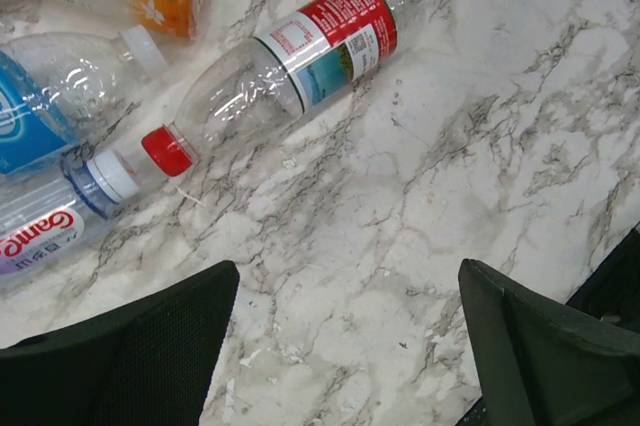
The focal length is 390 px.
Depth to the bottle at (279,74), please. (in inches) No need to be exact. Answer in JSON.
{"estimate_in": 10}
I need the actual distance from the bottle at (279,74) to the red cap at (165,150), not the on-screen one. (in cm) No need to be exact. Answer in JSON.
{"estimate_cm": 9}
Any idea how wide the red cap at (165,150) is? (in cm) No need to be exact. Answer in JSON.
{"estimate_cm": 2}
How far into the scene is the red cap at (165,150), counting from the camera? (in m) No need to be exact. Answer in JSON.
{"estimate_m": 0.25}
